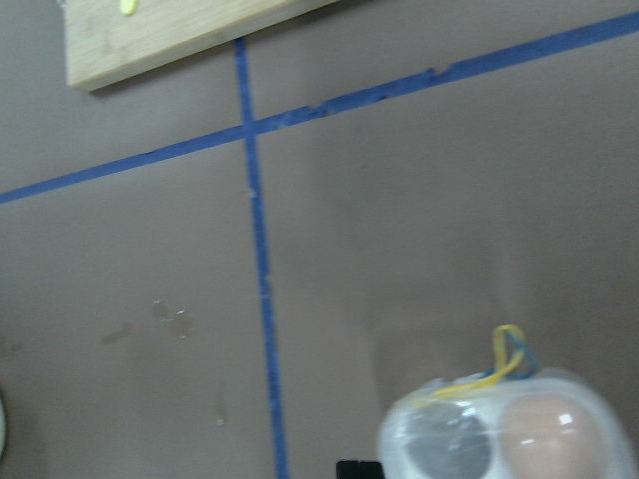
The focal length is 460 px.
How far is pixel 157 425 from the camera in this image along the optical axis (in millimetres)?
410

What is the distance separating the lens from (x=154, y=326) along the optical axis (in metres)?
0.41

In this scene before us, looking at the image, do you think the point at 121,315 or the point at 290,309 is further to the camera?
the point at 121,315

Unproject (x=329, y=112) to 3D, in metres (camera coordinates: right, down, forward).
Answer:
(0.007, -0.093, 0.338)

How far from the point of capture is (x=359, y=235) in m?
0.33

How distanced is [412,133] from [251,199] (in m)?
0.14

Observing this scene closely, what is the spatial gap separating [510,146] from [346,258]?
0.427 ft

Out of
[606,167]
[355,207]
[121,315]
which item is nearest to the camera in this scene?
[606,167]

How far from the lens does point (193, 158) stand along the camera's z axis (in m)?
0.40

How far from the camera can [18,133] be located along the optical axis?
1.654ft

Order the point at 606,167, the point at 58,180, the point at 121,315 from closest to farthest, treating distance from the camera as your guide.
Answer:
1. the point at 606,167
2. the point at 121,315
3. the point at 58,180

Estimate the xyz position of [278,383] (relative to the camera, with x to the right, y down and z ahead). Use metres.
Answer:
(-0.031, 0.110, 0.354)

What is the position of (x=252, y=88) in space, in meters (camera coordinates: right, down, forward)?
(-0.053, -0.120, 0.367)

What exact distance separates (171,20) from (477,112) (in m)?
0.25

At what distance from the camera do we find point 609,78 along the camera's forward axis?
0.26 m

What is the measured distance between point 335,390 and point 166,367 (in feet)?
0.53

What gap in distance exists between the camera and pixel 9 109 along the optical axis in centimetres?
51.3

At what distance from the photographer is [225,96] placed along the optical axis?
379 mm

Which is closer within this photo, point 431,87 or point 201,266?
point 431,87

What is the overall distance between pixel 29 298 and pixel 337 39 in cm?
41.3

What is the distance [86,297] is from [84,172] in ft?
0.40

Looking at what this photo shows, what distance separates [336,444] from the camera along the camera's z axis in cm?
33.2

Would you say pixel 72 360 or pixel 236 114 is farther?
pixel 72 360
